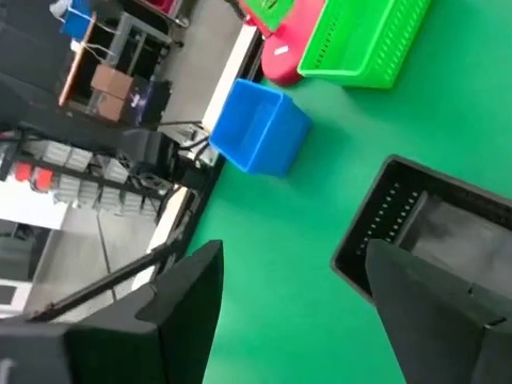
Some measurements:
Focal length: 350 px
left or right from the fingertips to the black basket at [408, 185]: Right.
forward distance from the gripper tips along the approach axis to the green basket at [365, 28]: 39 centimeters.
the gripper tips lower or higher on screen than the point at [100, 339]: Higher.
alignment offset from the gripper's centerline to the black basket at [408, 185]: 12 centimeters to the right and 4 centimeters down.
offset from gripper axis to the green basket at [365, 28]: 12 centimeters to the right and 10 centimeters up.
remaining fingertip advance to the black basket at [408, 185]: 19 centimeters.
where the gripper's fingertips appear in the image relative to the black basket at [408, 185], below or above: Below.
